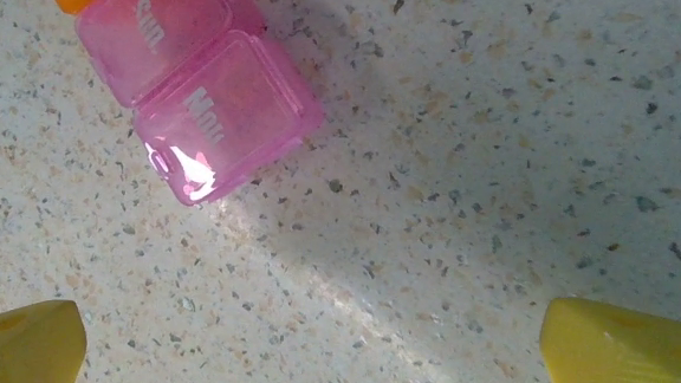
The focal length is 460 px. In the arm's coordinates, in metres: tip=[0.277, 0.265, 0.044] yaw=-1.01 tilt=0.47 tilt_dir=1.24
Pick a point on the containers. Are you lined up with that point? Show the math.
Containers: pixel (190, 76)
Where the gripper would land: (349, 266)
Gap right in the image ≈ -0.032 m
Gap up in the image ≈ 0.051 m
Image right, in the arm's axes = (cos(yaw), sin(yaw)) = (cos(-1.01), sin(-1.01)) = (0.532, -0.847)
Image up, in the arm's axes = (-sin(yaw), cos(yaw)) = (0.847, 0.532)
Move = gap right × image right + gap up × image up = -0.032 × (0.532, -0.847) + 0.051 × (0.847, 0.532) = (0.026, 0.054) m
New position = tip + move = (0.277, 0.265) + (0.026, 0.054) = (0.303, 0.319) m
Distance to move = √(0.026² + 0.054²) = 0.060 m
Lined up (within 0.02 m)? 0.060 ≥ 0.02, so no
